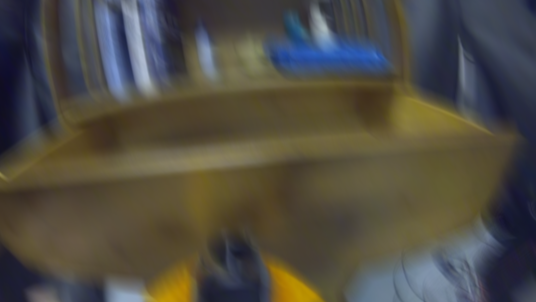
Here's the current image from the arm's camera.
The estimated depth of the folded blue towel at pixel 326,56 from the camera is 33.2 cm.
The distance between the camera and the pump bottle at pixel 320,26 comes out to 50.6 cm.
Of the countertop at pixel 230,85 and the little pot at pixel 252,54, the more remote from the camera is the little pot.
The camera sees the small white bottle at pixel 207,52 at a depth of 50.0 cm.
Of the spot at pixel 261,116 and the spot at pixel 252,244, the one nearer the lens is the spot at pixel 252,244.
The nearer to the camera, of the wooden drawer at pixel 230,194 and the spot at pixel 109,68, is the wooden drawer at pixel 230,194.
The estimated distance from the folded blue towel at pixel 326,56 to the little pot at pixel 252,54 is 22.1 cm.
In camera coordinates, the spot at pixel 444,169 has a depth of 13.8 cm.
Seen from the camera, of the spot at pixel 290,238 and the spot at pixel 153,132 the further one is the spot at pixel 153,132.
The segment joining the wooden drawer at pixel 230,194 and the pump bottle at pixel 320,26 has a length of 55.0 cm.
